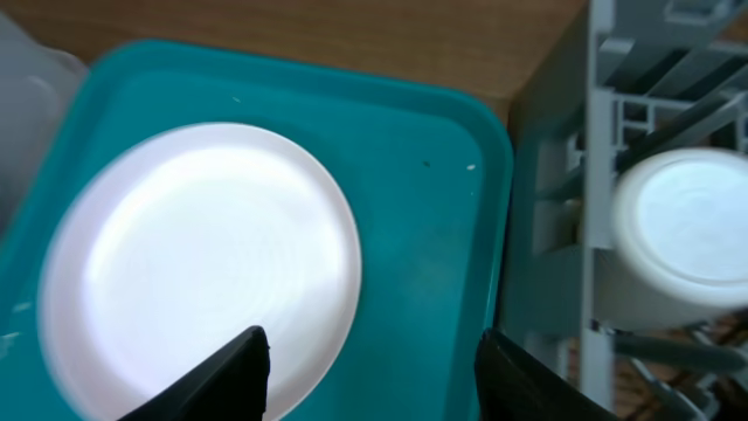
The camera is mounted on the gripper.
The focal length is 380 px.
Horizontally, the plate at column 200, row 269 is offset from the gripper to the left.
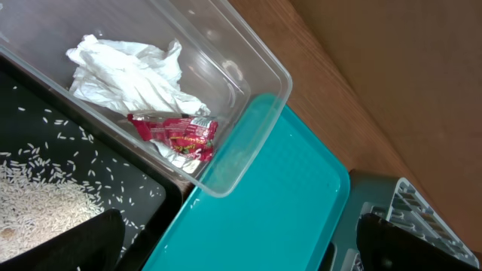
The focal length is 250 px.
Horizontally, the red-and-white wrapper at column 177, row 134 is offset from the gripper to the left.
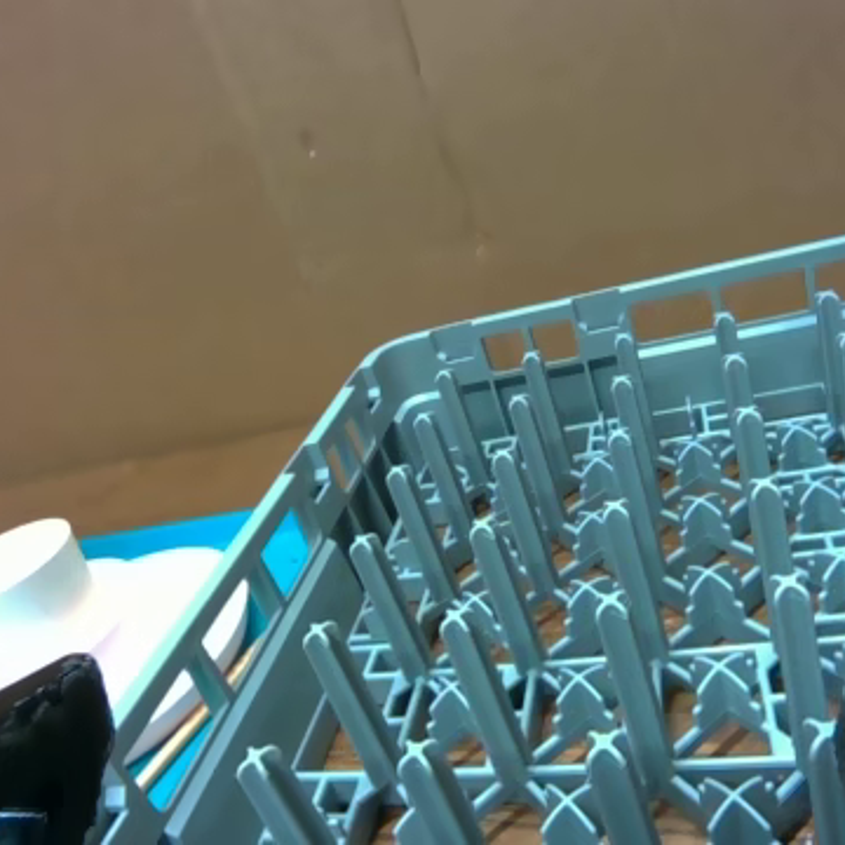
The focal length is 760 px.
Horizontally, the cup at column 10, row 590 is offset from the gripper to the left.
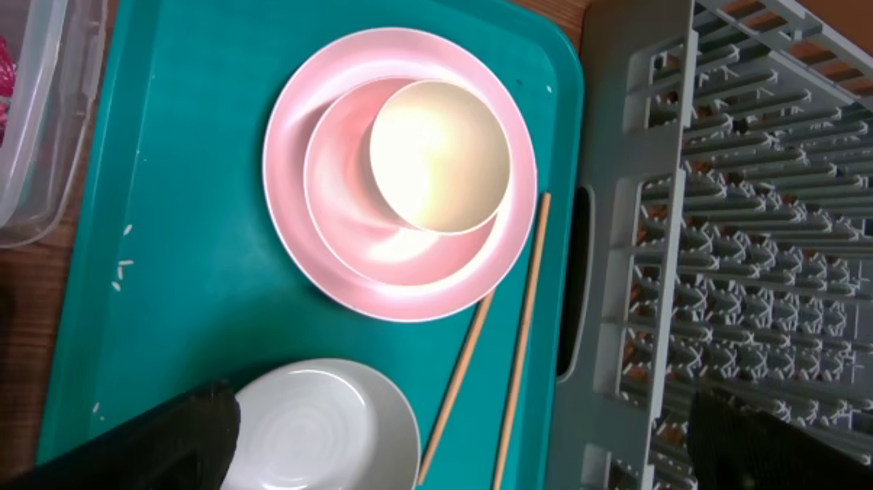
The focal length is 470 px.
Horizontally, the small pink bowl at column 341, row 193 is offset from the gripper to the left.
